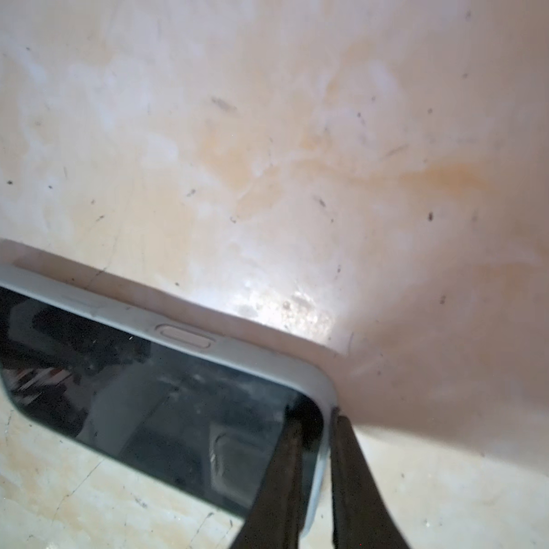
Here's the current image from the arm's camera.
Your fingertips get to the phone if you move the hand 5.0 cm left, 0.2 cm up and 1.5 cm forward.
